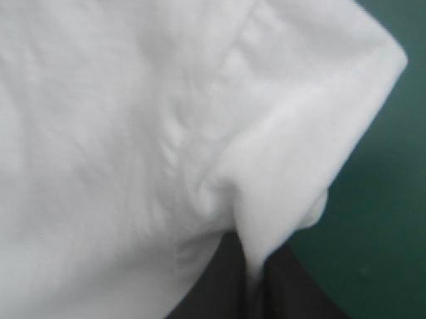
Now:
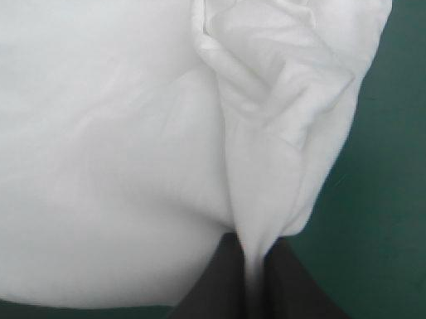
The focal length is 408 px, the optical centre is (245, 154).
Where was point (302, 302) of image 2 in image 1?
on the gripper
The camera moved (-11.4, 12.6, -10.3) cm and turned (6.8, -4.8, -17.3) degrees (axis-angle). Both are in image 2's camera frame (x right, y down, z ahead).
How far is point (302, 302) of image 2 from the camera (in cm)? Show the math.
Match in image 1: it moves with the camera, so can't triangulate
Depth by eye ≈ 8.1 cm
